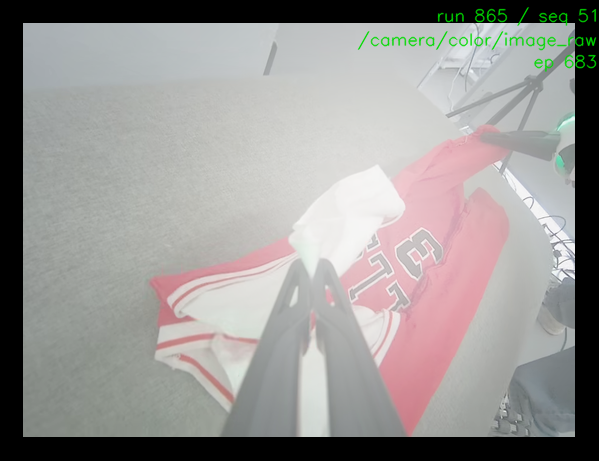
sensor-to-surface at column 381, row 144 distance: 40.6 cm.
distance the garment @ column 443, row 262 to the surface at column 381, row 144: 18.5 cm.
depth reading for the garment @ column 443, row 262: 31.4 cm.
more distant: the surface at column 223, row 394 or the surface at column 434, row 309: The surface at column 434, row 309.
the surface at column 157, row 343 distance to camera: 17.6 cm.
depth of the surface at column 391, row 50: 101.6 cm.
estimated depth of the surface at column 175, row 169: 25.6 cm.
